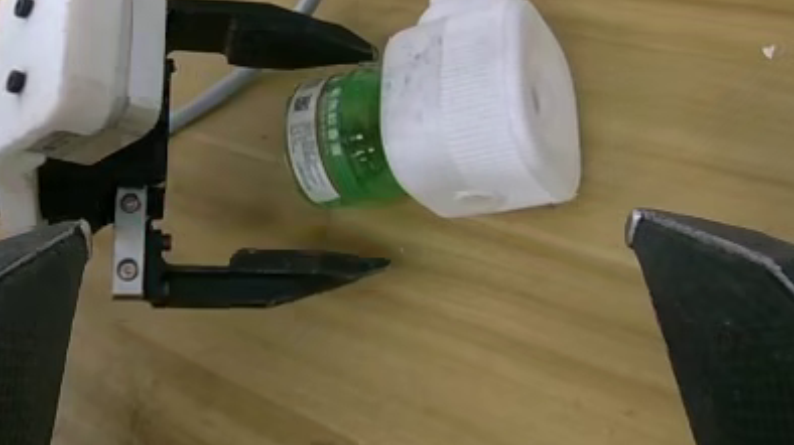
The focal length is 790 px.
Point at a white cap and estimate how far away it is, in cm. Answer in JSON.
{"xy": [480, 99], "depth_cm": 22.3}
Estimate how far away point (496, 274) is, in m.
0.25
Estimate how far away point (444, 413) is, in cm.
24.0
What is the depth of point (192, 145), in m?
0.32
